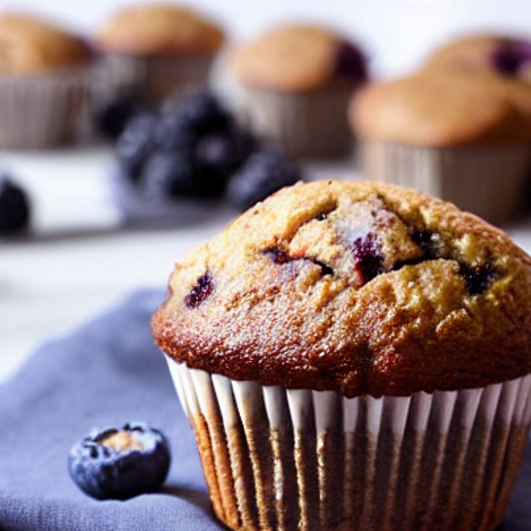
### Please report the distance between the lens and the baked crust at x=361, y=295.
In this image, the depth of the baked crust at x=361, y=295 is roughly 12.9 inches.

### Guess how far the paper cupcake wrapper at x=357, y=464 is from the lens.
Looking through the camera, the paper cupcake wrapper at x=357, y=464 is about 13.1 inches away.

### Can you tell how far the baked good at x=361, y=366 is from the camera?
From the viewpoint of this photo, the baked good at x=361, y=366 is 12.7 inches away.

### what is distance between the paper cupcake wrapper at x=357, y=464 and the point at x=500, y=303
The straight-line distance between the paper cupcake wrapper at x=357, y=464 and the point at x=500, y=303 is 1.5 inches.

